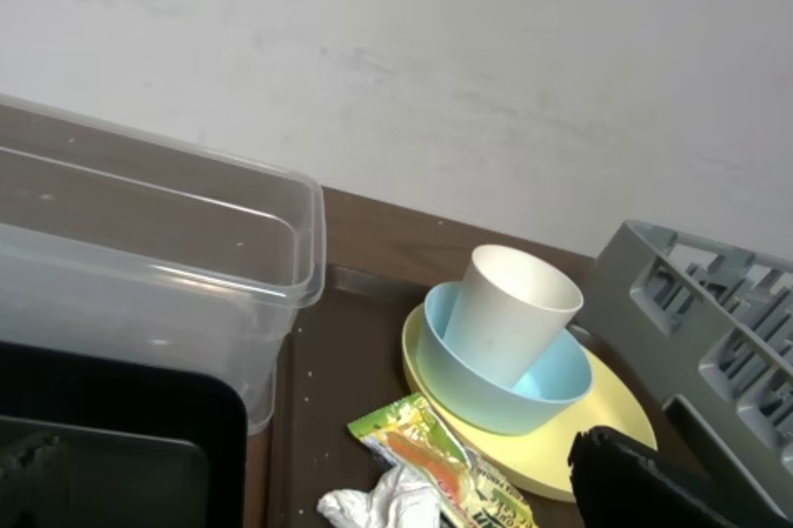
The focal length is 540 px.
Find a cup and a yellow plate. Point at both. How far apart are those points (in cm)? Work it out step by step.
Cup: at (487, 327), depth ≈ 33.8 cm
Yellow plate: at (527, 455), depth ≈ 33.9 cm
Gap across the image ≈ 8.5 cm
Depth gap = 33.9 - 33.8 = 0.1 cm
Total distance = √(gap across the image² + depth gap²) = √(8.5² + 0.1²) = 8.5 cm
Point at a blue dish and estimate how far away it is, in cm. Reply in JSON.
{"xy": [498, 408], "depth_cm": 32.5}
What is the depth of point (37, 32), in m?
0.519
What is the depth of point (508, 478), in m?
0.314
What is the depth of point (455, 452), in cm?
31.2
